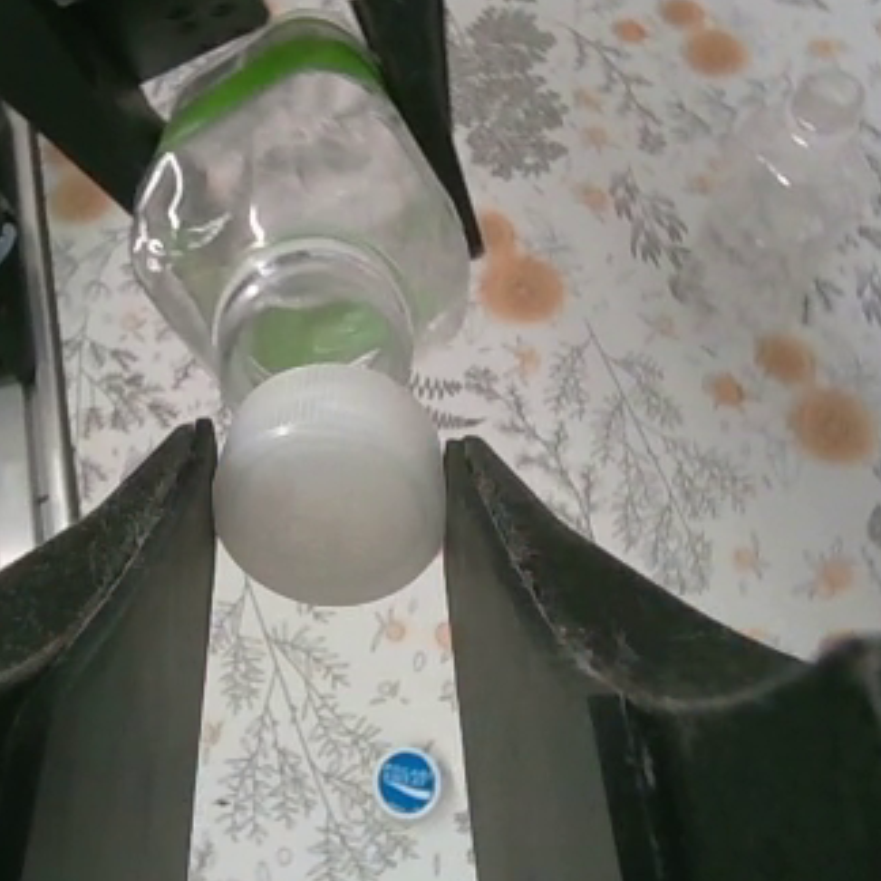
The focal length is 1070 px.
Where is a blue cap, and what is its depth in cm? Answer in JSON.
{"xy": [409, 779], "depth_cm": 45.2}
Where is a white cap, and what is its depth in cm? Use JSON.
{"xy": [330, 460], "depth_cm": 14.0}
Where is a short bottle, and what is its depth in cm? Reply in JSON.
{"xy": [300, 243], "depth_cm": 17.6}
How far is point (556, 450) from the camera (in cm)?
54.2
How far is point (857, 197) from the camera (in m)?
0.613
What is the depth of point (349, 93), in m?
0.198
